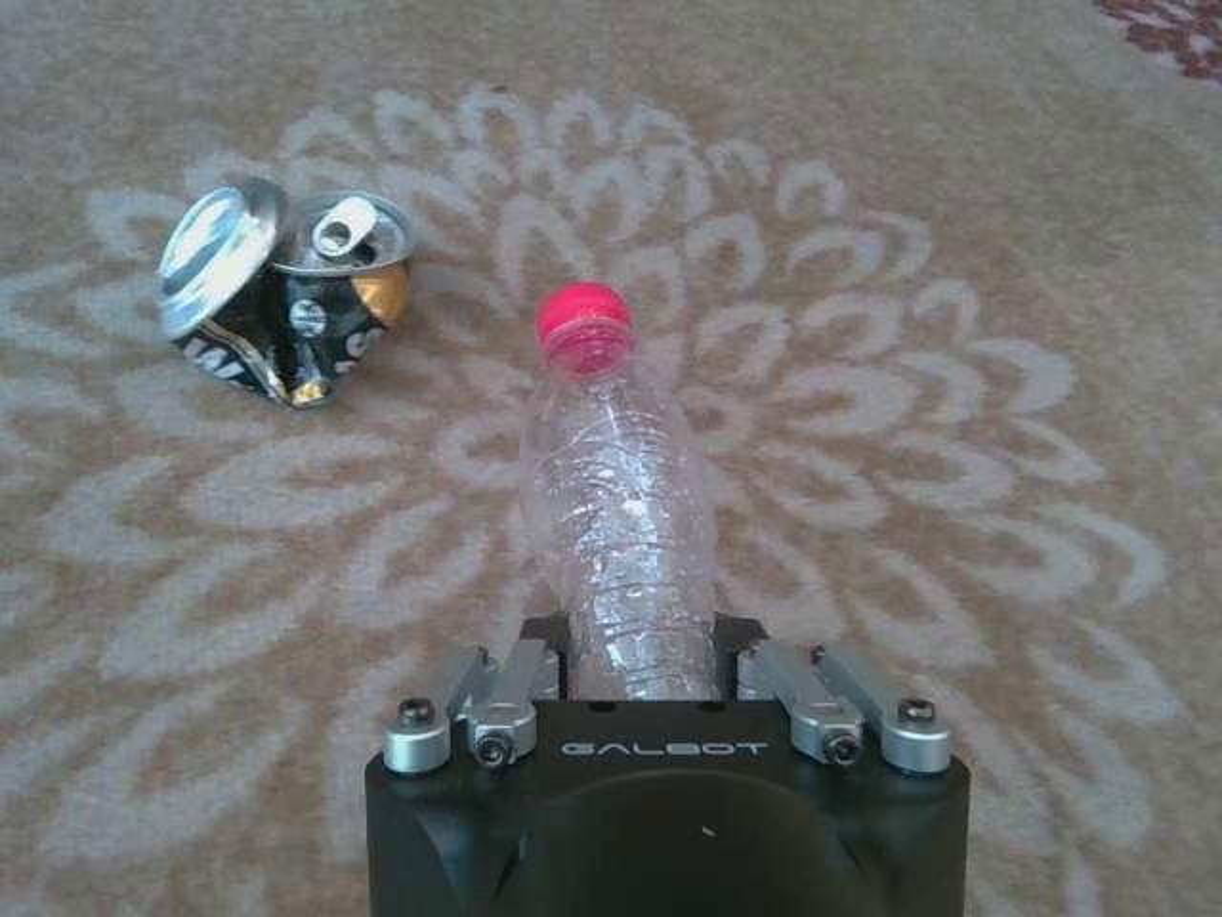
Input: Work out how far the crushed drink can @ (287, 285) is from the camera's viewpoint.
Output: 24.7 cm
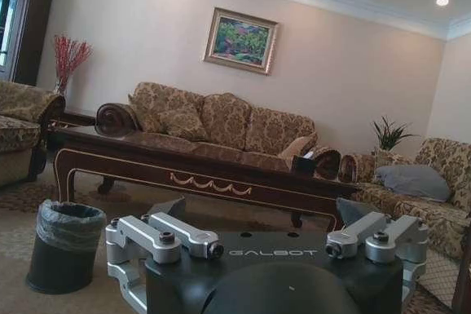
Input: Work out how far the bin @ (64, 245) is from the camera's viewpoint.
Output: 112.2 cm
